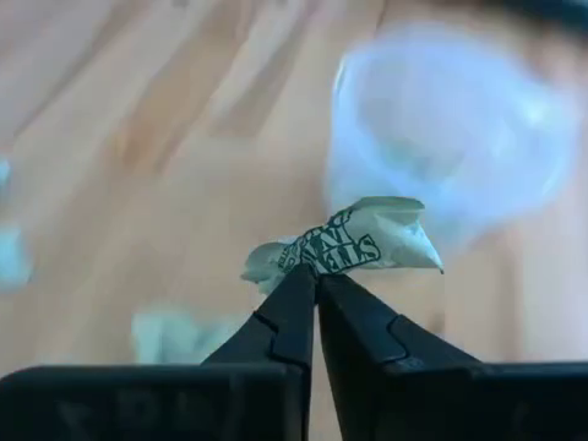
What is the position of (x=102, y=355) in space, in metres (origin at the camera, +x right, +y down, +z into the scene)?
(-0.086, 0.061, 0.176)

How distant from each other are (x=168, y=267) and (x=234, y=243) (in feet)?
0.123

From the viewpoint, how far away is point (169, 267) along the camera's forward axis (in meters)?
0.205

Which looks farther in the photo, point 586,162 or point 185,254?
point 586,162

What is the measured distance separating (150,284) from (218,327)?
1.61 inches

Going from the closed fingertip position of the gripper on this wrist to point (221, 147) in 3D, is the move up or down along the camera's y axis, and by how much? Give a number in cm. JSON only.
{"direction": "up", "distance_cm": 6.5}

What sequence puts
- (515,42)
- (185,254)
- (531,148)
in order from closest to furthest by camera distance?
(185,254)
(531,148)
(515,42)

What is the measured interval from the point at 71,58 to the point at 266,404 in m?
0.315

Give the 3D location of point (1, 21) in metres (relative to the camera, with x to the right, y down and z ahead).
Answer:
(-0.214, -0.146, 0.284)

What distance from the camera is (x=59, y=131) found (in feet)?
0.783

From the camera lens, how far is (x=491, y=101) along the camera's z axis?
0.815ft

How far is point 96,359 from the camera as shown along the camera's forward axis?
174 millimetres

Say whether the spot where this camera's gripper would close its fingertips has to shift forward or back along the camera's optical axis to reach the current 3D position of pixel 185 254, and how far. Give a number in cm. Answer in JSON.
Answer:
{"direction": "forward", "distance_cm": 10.1}

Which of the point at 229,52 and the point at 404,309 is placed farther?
the point at 229,52

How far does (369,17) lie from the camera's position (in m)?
0.381

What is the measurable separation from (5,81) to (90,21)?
0.086 meters

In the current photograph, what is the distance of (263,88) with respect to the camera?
29.5cm

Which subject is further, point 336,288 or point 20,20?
point 20,20

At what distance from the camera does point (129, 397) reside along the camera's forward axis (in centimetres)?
3.5

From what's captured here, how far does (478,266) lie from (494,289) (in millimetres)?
16

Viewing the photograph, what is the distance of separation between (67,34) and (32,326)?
0.222 m

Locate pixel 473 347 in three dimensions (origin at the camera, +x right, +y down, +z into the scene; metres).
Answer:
(0.095, 0.067, 0.212)

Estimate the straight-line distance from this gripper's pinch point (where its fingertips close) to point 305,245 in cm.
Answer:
1.3

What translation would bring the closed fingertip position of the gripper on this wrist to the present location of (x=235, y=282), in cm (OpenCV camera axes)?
(-3.8, 1.4, 9.8)

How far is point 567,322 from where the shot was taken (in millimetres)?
232

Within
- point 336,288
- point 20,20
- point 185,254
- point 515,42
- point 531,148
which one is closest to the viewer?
point 336,288

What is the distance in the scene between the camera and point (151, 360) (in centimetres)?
16.9
